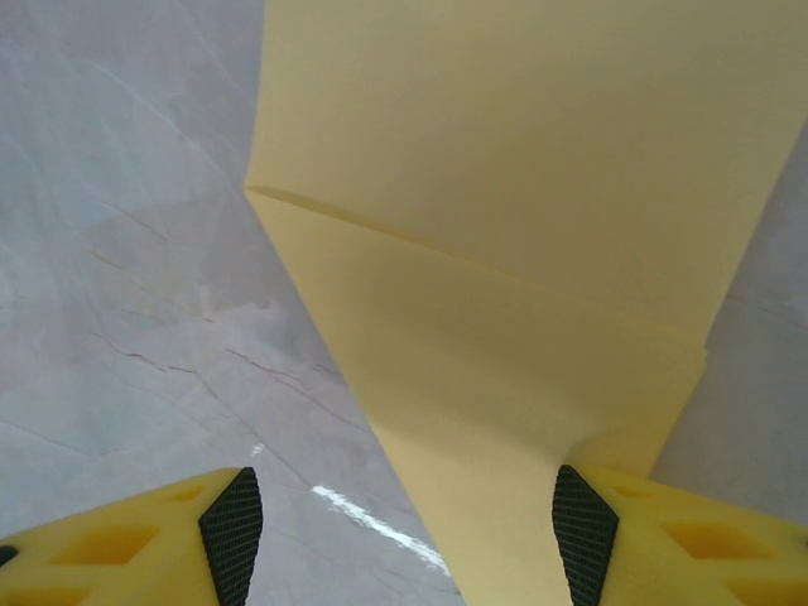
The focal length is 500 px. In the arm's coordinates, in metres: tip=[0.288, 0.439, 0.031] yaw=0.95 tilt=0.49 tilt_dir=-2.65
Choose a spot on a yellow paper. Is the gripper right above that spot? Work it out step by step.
Yellow paper: pixel (506, 291)
Where the gripper would land: (437, 450)
Error right in the picture: about 0.014 m
Error up in the picture: about 0.037 m
Picture right, in the arm's axes = (cos(yaw), sin(yaw)) = (cos(0.95), sin(0.95)) = (0.582, 0.813)
Picture up, in the arm's axes = (-sin(yaw), cos(yaw)) = (-0.813, 0.582)
Move = error right * picture right + error up * picture up = 0.014 * (0.582, 0.813) + 0.037 * (-0.813, 0.582) = (-0.022, 0.033) m
New position = tip + move = (0.288, 0.439) + (-0.022, 0.033) = (0.266, 0.472) m
Length of the move = sqrt((-0.022)^2 + 0.033^2) = 0.040 m
Lined up (within 0.02 m)? 0.040 >= 0.02, so no
